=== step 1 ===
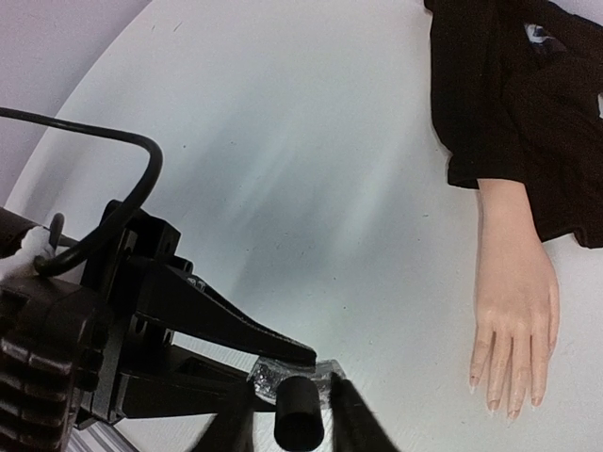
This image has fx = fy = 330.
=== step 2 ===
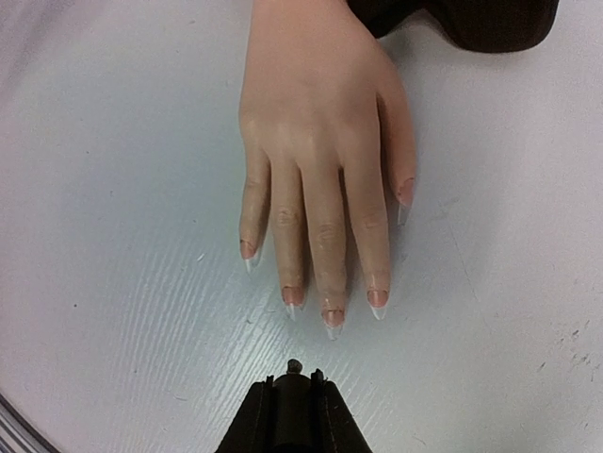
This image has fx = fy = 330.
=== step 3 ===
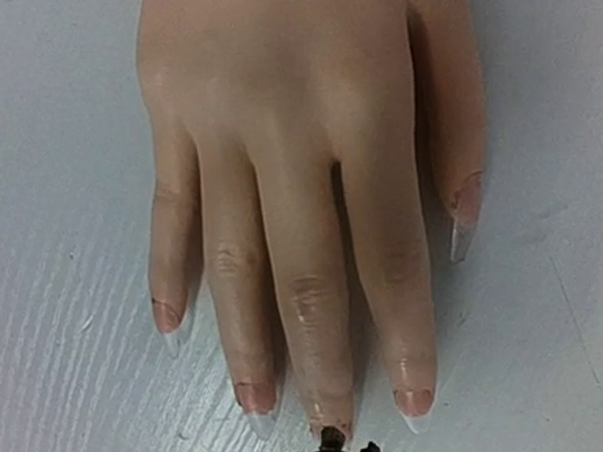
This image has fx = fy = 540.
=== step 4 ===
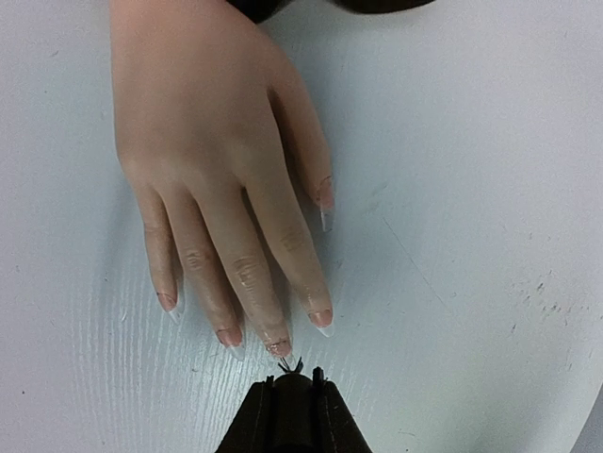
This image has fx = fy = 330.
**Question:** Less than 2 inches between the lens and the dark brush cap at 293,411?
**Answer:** no

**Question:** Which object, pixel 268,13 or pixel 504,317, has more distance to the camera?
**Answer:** pixel 504,317

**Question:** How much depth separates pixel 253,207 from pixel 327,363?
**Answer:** 1.2 inches

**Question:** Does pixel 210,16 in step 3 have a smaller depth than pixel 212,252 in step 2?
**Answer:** yes

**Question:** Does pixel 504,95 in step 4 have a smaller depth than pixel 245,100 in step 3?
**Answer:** no

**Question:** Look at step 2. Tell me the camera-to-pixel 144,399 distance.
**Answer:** 7.1 inches

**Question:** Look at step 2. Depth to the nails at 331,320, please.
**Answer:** 6.3 inches

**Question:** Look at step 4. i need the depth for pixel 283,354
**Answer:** 5.6 inches

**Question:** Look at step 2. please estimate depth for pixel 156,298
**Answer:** 7.1 inches

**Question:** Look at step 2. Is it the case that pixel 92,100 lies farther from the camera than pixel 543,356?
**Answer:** yes

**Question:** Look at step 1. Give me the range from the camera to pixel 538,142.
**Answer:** 10.0 inches

